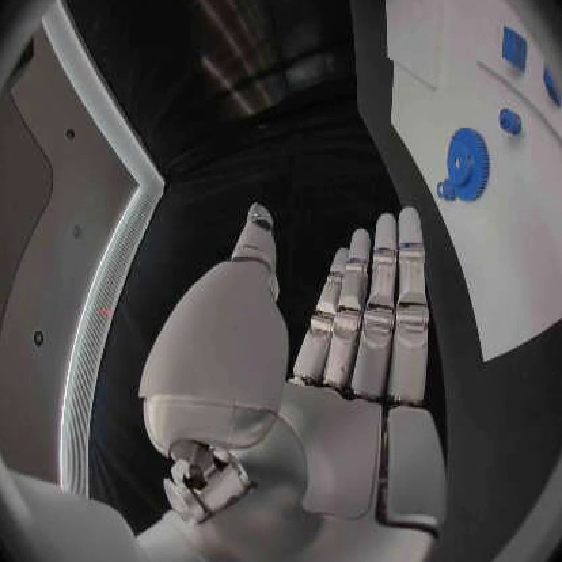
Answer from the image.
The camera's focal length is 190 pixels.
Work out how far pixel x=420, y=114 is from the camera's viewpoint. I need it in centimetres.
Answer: 17.4
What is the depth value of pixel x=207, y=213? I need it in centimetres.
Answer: 113.3
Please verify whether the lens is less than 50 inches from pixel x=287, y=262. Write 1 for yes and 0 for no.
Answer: 1
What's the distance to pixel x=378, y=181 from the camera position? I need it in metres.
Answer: 0.807
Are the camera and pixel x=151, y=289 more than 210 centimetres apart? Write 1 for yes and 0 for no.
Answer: 0
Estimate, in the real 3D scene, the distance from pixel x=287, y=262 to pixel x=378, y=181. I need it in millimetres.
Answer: 584
